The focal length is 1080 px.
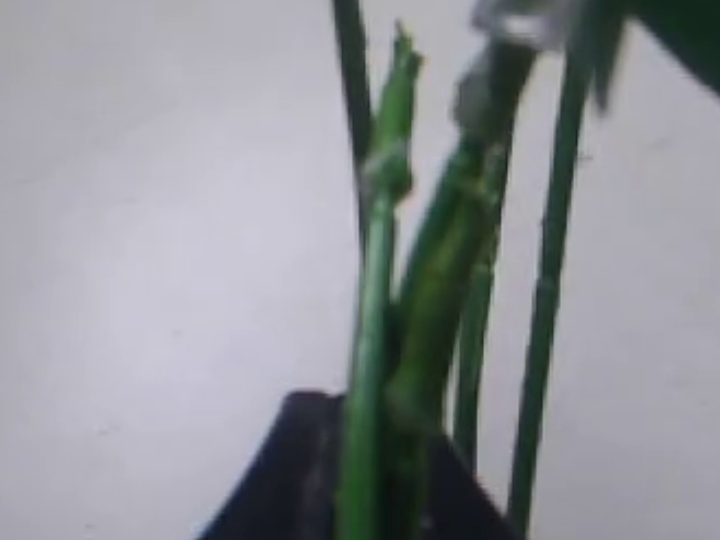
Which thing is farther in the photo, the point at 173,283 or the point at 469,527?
the point at 173,283

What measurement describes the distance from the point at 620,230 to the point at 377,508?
0.326 meters

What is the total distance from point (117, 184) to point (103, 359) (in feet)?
0.251

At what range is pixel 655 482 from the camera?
35.6cm

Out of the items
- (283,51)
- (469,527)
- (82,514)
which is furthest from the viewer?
(283,51)

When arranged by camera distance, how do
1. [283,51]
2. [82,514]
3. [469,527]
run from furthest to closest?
1. [283,51]
2. [82,514]
3. [469,527]

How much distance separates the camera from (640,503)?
353 mm

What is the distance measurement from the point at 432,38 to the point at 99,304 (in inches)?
7.01

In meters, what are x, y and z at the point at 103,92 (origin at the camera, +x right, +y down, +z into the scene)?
(-0.109, -0.076, 0.456)

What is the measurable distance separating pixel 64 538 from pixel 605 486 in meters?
0.176

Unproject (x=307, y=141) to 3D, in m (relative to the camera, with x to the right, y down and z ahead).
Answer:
(-0.021, -0.053, 0.436)

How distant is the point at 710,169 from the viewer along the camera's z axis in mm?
412

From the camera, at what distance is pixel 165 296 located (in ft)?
1.328

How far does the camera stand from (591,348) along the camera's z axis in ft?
1.249

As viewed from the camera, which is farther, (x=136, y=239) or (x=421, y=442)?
(x=136, y=239)

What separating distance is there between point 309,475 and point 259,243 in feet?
1.050

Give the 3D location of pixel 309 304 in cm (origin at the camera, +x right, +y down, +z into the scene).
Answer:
(-1.8, 1.3, 39.8)

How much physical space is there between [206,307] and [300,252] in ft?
0.134

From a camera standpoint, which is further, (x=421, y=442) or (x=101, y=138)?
(x=101, y=138)

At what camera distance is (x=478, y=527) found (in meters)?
0.089

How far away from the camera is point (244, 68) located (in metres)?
0.458

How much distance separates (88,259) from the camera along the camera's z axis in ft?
1.363

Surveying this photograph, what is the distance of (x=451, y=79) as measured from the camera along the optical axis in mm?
444
